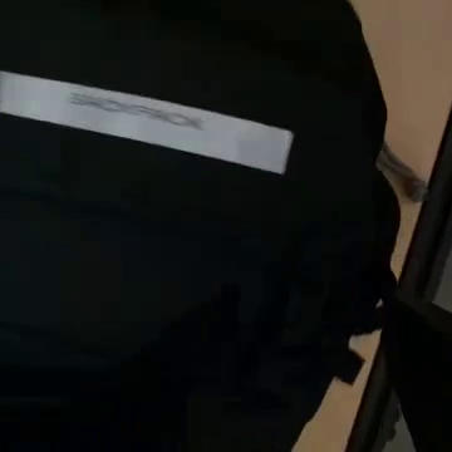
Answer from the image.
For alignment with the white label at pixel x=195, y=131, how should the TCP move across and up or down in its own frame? It's 4.1 cm to the left and 3.5 cm up in the gripper's frame.
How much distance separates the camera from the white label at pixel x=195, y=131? Its depth is about 18.2 cm.
